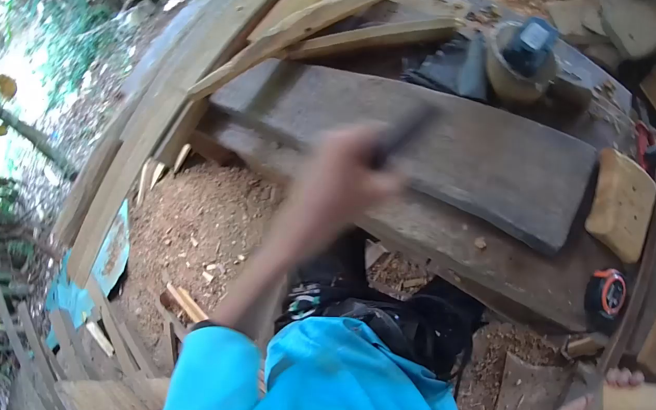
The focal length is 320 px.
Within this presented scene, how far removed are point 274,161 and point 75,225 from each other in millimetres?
373

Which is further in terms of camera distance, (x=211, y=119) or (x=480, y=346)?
(x=480, y=346)

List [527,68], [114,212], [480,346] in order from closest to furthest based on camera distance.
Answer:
[527,68]
[114,212]
[480,346]

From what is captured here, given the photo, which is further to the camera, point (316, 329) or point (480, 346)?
point (480, 346)

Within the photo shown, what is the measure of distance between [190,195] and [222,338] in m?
1.226

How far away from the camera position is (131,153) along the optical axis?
1.343 feet

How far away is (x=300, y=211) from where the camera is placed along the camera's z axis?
258mm

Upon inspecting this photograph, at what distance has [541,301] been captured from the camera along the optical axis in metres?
0.341

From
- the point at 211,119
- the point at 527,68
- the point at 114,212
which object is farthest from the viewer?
the point at 211,119

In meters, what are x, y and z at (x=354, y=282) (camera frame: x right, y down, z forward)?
(0.045, 0.130, 0.526)

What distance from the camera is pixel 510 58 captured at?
318mm

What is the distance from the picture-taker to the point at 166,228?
1.354 m

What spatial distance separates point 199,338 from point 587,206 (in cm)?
49.8

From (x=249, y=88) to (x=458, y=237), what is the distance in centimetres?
34.4

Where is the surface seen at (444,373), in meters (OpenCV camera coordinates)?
(0.207, 0.298, 0.483)

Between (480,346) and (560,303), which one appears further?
(480,346)

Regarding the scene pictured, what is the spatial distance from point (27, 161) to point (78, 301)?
735.0 cm

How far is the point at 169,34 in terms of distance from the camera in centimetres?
49.8

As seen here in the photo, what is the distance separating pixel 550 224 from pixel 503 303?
0.158 meters

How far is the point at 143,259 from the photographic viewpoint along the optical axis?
1.336m

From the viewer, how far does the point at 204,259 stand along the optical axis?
1.250 meters

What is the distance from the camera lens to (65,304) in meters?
1.732

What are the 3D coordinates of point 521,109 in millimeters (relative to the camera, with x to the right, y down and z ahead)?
(282, -134, 390)
